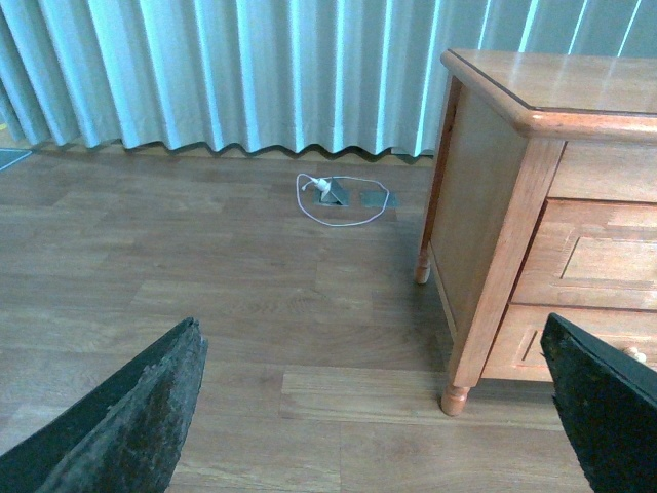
The distance from the fingertips to the honey-wood drawer at (596, 169) is 0.430 m.
